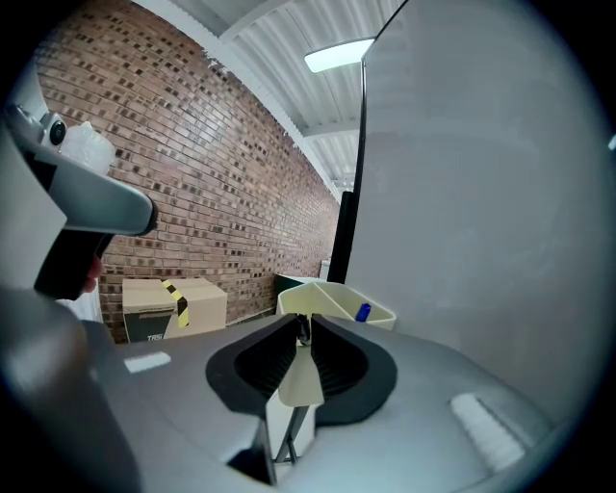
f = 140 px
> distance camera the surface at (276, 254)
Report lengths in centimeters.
Approximately 185.0 centimeters.
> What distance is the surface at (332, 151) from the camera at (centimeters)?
Approximately 250.4 centimeters.
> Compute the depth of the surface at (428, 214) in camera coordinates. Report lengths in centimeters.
Approximately 11.3 centimeters.
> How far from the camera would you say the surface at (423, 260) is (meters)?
Approximately 0.112 meters.
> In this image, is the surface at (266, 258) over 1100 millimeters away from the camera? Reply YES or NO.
YES.
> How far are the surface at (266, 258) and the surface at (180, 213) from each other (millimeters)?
Approximately 1032 millimeters.
